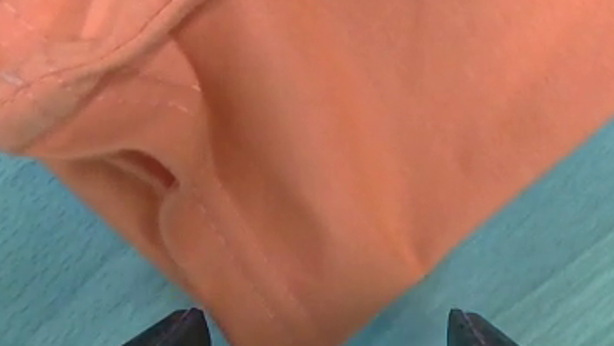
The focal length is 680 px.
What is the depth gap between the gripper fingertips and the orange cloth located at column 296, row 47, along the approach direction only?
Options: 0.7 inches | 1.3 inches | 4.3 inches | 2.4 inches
1.3 inches
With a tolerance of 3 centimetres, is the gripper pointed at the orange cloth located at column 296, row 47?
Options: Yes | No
No
